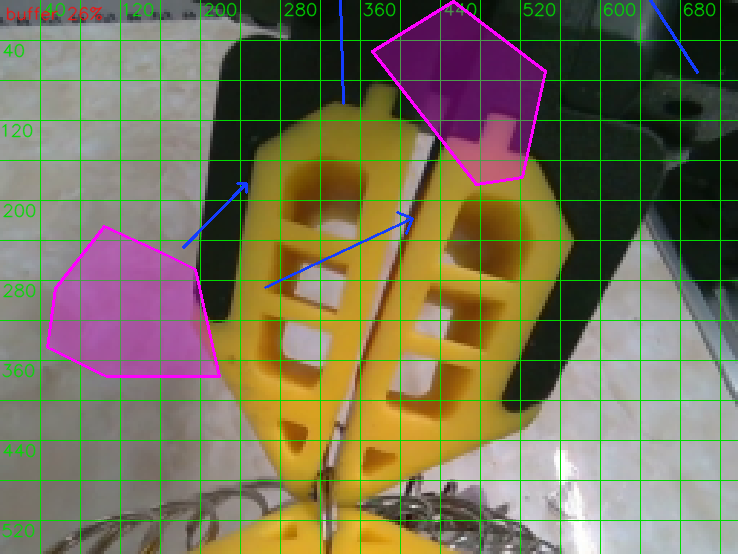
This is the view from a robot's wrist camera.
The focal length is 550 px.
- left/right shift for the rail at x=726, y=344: 218 mm to the right
